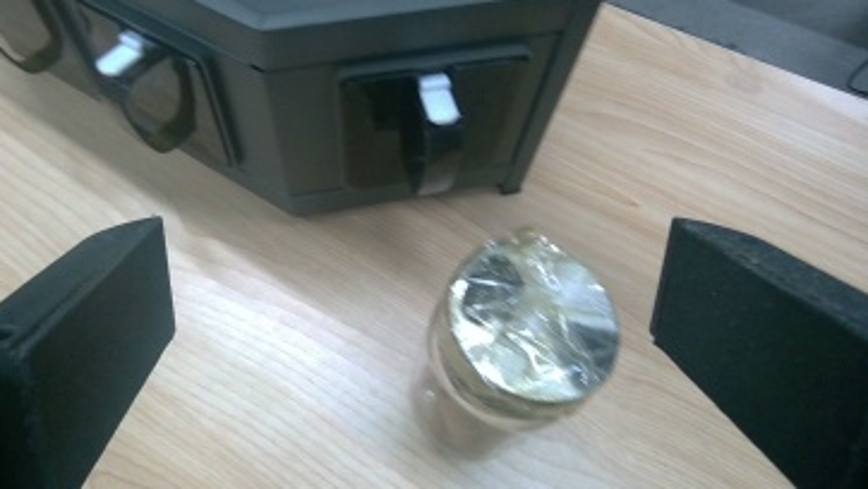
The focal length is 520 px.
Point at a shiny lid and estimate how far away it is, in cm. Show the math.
Location: (523, 339)
Opposite edges: (490, 240), (547, 423)
Size in the image = sqrt((547 - 490)^2 + (423 - 240)^2) = 192 px
Physical size: about 5.3 cm
Distance from the camera = focal length * physical size / size in the image = 520 * 5.3 / 192 = 14.4 cm
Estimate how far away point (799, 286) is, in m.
0.07
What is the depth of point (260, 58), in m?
0.18
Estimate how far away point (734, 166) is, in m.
0.30
